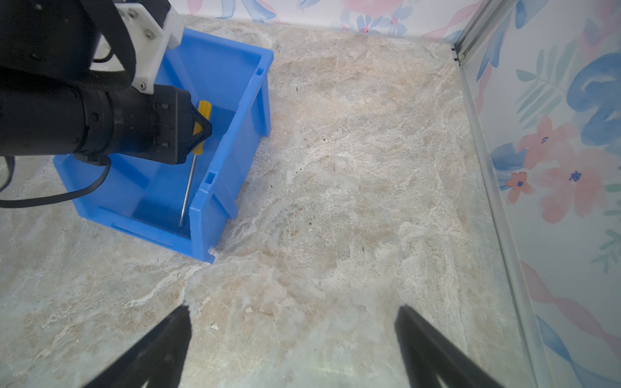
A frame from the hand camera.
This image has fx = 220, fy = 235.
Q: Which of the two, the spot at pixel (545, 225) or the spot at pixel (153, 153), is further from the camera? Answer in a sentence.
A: The spot at pixel (545, 225) is more distant.
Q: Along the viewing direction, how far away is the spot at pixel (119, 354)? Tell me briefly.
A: Around 9.6 inches.
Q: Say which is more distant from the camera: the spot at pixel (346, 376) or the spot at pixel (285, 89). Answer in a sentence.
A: The spot at pixel (285, 89), it's more distant.
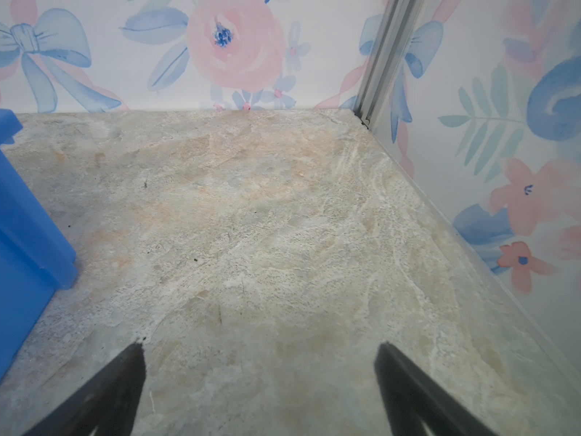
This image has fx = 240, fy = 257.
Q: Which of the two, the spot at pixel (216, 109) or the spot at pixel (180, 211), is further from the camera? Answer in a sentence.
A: The spot at pixel (216, 109) is more distant.
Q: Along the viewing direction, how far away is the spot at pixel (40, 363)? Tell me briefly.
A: Around 5.4 inches.
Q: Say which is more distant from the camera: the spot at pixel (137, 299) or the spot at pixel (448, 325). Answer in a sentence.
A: The spot at pixel (448, 325), it's more distant.
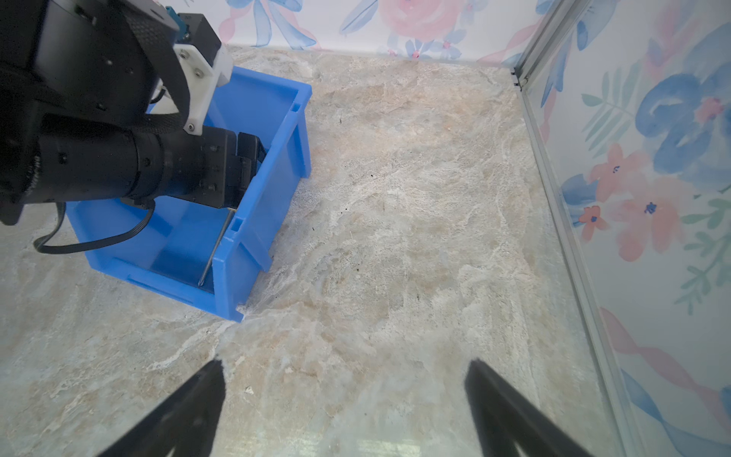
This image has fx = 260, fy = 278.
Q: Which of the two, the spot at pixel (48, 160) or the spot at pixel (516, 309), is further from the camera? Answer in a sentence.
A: The spot at pixel (516, 309) is more distant.
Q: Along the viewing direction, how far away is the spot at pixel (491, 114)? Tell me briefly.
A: Around 17.0 inches.
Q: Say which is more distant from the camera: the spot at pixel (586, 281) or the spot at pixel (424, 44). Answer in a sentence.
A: The spot at pixel (424, 44), it's more distant.
